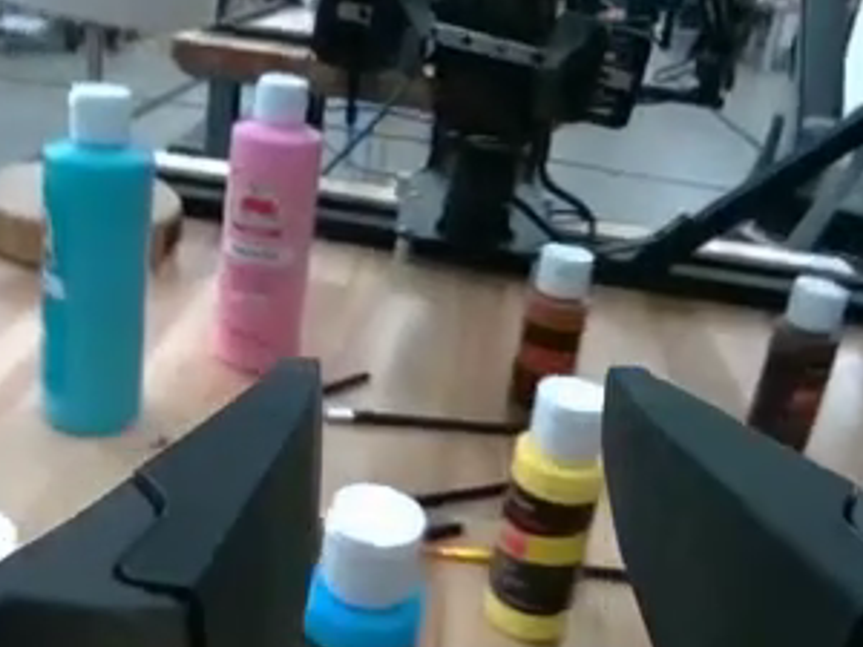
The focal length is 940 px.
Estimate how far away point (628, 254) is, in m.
0.781
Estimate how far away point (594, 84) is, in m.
0.521
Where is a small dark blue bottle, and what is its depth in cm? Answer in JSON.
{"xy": [363, 608], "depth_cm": 25.5}
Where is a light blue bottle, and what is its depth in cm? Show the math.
Position in the image: (96, 168)
Endpoints: (95, 435), (100, 85)
Size in the image = √((100 - 95)² + (435 - 85)²) = 350 px
Physical size ≈ 16.6 cm
Depth = focal length × physical size / size in the image = 940 × 16.6 / 350 = 44.6 cm
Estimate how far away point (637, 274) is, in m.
0.783
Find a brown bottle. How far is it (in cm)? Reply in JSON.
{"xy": [806, 340], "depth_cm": 50.6}
